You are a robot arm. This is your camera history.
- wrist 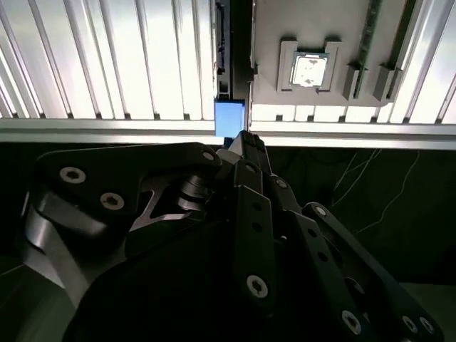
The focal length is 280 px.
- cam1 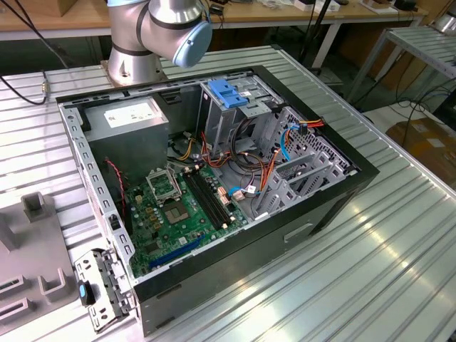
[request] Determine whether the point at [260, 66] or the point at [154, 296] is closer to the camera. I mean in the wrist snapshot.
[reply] The point at [154, 296] is the nearer one.
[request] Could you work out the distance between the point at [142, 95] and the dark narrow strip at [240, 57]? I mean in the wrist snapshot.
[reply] About 21.5 cm, straight-line.
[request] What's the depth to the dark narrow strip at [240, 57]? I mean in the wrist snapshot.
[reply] The depth is 17.7 cm.
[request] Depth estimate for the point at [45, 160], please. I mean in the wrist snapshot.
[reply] Somewhere near 7.3 cm.
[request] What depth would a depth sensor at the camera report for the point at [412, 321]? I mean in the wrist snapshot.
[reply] The depth is 8.2 cm.
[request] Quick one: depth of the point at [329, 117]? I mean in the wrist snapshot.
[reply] The depth is 35.8 cm.
